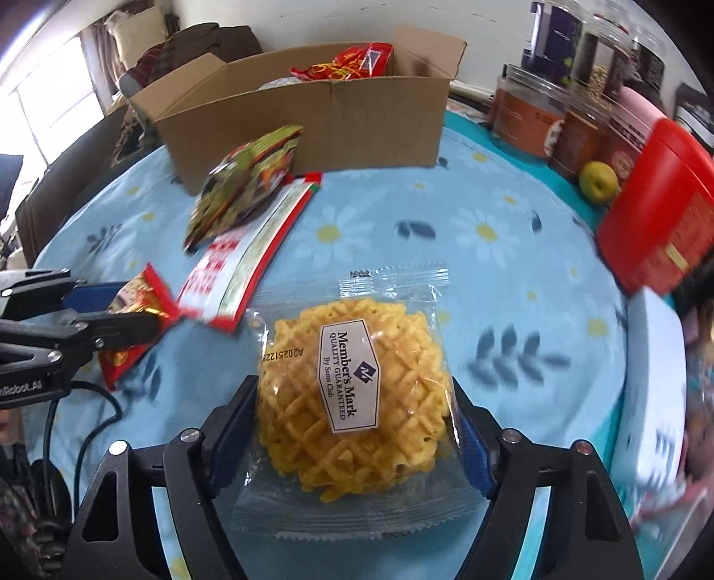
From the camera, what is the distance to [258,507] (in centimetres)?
9.5

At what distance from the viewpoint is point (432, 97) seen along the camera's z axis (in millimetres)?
155

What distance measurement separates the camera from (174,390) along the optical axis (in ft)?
0.407

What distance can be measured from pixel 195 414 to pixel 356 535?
98mm

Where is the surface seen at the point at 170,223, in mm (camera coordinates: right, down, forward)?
(-156, -70, 192)

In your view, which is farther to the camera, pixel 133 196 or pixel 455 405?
pixel 133 196

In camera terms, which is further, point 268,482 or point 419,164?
point 419,164

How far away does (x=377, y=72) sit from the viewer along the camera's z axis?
0.189 metres

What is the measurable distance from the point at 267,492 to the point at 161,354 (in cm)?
10.1

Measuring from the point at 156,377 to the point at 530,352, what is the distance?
21.4 cm

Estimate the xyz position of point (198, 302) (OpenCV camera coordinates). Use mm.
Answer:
(-90, -2, 144)

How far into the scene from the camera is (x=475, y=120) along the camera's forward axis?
0.308 metres

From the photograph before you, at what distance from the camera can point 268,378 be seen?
0.346 feet

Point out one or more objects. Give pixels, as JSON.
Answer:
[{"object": "black cable", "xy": [93, 432]}, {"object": "clear-wrapped yellow waffle snack", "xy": [313, 401]}, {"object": "white box", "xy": [650, 392]}]

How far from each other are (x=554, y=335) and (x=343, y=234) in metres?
0.148

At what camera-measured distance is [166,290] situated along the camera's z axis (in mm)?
142

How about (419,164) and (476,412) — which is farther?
(419,164)

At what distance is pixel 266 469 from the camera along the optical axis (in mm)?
104
